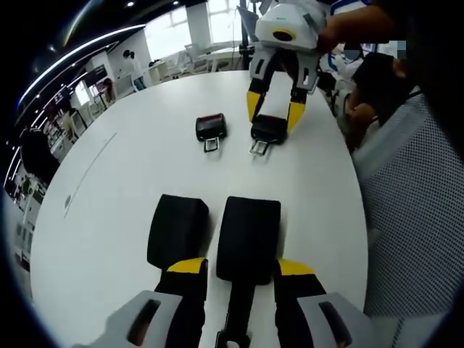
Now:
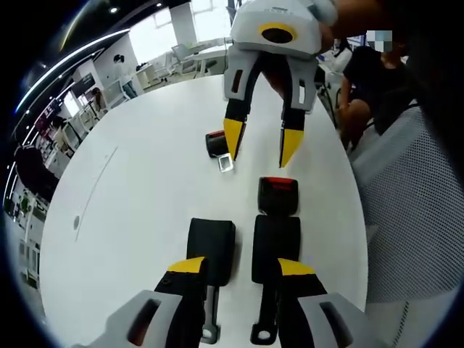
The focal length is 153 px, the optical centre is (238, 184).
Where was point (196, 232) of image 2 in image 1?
[163, 209]
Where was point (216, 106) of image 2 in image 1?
[215, 97]
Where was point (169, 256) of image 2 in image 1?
[139, 236]
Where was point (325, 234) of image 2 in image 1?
[316, 230]
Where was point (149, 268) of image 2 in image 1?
[120, 247]
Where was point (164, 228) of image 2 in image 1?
[141, 206]
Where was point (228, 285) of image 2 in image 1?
hidden
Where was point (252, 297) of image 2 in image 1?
[216, 297]
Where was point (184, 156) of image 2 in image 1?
[174, 139]
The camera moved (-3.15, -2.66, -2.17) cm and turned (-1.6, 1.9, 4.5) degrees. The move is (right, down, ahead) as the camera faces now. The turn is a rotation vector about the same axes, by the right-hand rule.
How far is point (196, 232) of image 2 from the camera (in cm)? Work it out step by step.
Match in image 1: (163, 209)
Lens distortion: too large to triangulate
Estimated depth ~ 15.9 cm
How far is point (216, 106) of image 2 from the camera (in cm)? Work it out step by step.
Match in image 1: (215, 97)
Lens distortion: too large to triangulate
Estimated depth ~ 35.5 cm
